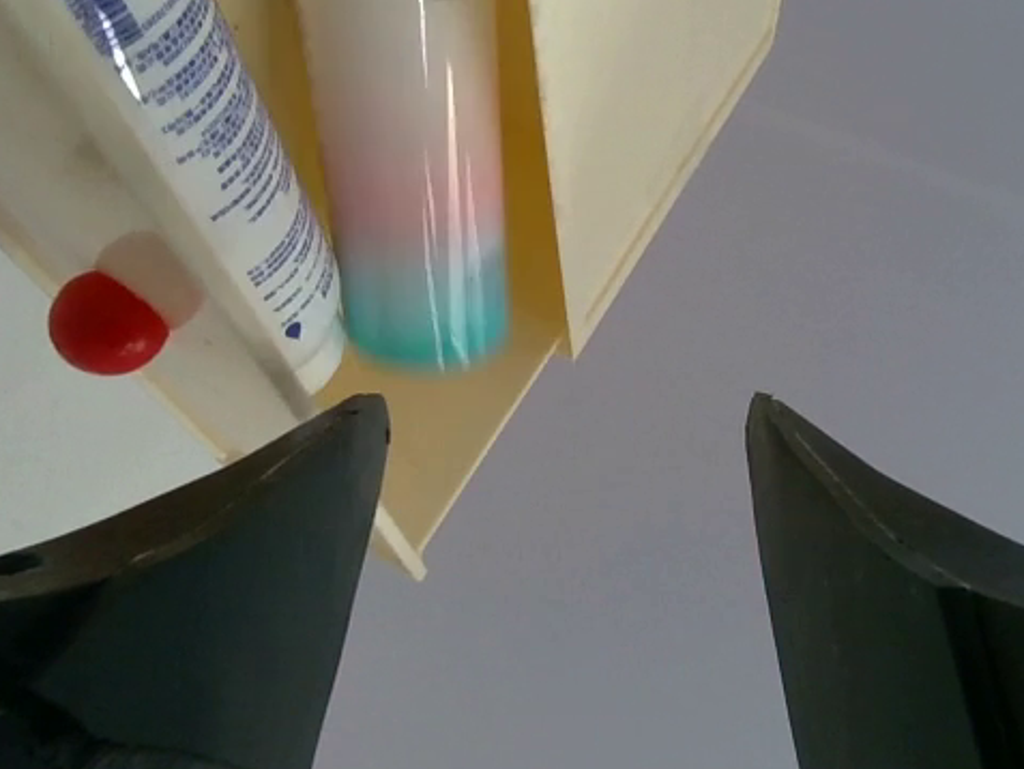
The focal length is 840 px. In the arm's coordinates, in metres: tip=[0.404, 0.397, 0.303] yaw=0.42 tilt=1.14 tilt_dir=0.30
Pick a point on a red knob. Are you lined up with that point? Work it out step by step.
Red knob: pixel (106, 329)
Where the gripper would land if lowered vertically: (265, 280)
Offset right in the picture ~ -0.025 m
Offset up in the picture ~ 0.010 m (measured in the arm's xy plane; from this camera angle, the point appears below the landing spot)
Picture right, in the arm's axes = (cos(yaw), sin(yaw)) = (cos(0.42), sin(0.42)) = (0.913, 0.408)
Picture up, in the arm's axes = (-sin(yaw), cos(yaw)) = (-0.408, 0.913)
Move = offset right * picture right + offset up * picture up = -0.025 * (0.913, 0.408) + 0.010 * (-0.408, 0.913) = (-0.027, -0.001) m
New position = tip + move = (0.404, 0.397) + (-0.027, -0.001) = (0.377, 0.396) m
Length of the move = sqrt((-0.027)**2 + (-0.001)**2) = 0.027 m
Lined up (within 0.02 m)? 0.027 >= 0.02, so no
